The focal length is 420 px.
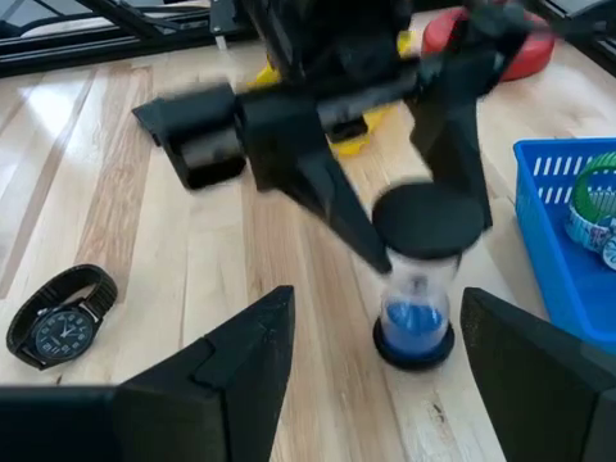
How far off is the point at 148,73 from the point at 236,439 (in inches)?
22.08

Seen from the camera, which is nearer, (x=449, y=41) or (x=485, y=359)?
(x=485, y=359)

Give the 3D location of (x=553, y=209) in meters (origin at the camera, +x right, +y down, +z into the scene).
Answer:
(0.188, -0.016, 0.303)

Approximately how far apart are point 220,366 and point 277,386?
0.03 metres

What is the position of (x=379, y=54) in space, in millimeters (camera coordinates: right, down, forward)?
(32, -79, 185)

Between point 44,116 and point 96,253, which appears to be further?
point 44,116

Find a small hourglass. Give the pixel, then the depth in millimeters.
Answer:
(416, 294), 184 millimeters

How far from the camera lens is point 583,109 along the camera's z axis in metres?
0.39

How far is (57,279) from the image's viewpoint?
30.0 centimetres

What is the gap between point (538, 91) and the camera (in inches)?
16.37

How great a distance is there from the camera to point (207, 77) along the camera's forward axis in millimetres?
516

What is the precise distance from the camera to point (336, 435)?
0.22 metres

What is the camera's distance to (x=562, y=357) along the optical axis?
0.06 metres

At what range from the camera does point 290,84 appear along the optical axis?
182mm

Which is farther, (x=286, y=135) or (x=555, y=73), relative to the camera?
(x=555, y=73)

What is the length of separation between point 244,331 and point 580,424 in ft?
0.19

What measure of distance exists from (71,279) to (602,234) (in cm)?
36.2

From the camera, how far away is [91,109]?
0.50m
